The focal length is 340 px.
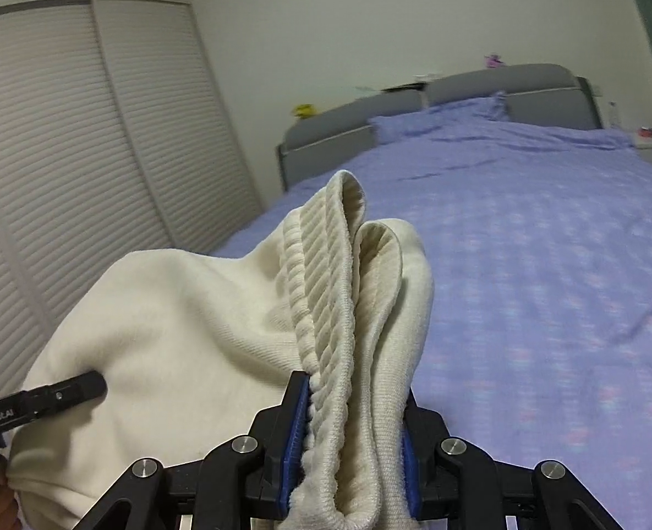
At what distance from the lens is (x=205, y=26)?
1961mm

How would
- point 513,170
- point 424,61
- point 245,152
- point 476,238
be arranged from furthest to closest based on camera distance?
1. point 245,152
2. point 424,61
3. point 513,170
4. point 476,238

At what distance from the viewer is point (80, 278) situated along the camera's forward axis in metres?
1.20

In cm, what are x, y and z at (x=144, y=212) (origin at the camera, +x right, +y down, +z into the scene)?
(-93.8, -28.2, 157.2)

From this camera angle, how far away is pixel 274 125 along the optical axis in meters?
2.16

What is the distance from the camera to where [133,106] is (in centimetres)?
152.2

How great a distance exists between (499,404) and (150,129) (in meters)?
1.99

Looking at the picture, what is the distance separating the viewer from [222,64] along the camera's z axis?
206.8cm

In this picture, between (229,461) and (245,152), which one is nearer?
(229,461)

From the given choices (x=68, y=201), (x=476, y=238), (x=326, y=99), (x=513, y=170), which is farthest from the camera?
(x=326, y=99)

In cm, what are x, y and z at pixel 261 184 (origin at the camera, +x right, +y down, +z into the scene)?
(-47.1, -58.6, 238.5)

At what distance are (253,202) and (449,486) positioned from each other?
2.42m

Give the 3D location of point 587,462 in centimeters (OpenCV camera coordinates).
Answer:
(22.4, 16.7, 19.0)

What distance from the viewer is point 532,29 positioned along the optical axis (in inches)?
52.19

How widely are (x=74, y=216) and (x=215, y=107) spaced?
51.58 inches

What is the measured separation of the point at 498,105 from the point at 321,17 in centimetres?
123.9

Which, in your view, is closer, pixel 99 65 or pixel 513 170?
pixel 513 170

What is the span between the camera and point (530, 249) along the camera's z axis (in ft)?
1.67

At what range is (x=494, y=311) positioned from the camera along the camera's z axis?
1.355ft

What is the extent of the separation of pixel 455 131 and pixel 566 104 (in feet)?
2.24

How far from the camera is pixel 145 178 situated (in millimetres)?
1589

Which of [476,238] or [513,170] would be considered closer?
[476,238]

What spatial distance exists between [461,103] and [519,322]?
1.44 meters
